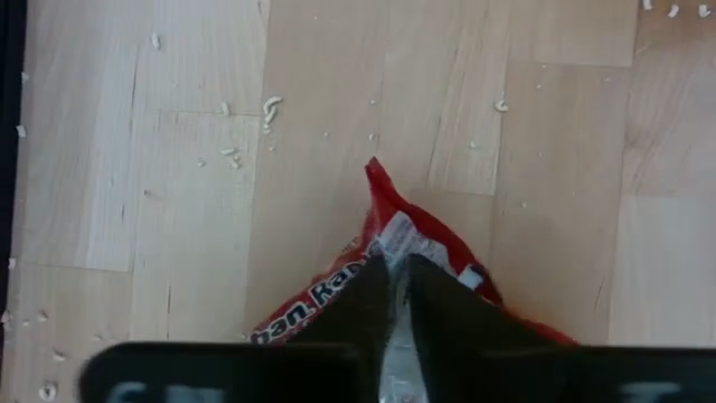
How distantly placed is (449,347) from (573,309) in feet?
0.310

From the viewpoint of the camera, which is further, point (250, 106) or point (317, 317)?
point (250, 106)

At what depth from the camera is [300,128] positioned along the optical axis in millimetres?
141

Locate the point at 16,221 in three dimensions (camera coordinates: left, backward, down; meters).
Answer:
(0.141, -0.146, 0.006)

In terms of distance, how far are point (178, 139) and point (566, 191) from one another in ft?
0.498

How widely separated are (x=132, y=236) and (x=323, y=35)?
110 mm

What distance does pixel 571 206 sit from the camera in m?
0.136

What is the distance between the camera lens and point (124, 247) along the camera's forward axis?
145 mm

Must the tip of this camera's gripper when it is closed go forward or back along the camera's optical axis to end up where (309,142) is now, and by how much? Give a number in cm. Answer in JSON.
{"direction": "forward", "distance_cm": 3.1}

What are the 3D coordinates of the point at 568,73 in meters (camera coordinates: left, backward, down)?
(-0.078, -0.135, -0.050)

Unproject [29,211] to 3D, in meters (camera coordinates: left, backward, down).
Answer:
(0.135, -0.146, 0.002)

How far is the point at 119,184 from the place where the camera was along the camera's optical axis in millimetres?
144

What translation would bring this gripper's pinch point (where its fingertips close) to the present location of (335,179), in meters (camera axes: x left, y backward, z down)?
(0.020, -0.031, -0.029)

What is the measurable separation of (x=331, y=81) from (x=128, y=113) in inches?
3.26

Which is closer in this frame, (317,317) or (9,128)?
(317,317)

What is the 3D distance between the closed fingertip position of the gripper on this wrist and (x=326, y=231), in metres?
0.040

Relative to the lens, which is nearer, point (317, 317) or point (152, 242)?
point (317, 317)

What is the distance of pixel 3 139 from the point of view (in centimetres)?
14.2

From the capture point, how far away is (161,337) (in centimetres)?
14.4

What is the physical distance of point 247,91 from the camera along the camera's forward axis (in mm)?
141

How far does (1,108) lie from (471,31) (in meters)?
0.185

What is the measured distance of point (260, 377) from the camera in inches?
1.41

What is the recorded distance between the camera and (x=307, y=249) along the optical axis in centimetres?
14.1

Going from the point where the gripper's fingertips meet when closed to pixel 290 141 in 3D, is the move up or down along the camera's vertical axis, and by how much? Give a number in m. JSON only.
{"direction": "up", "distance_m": 0.044}

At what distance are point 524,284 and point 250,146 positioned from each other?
118 mm
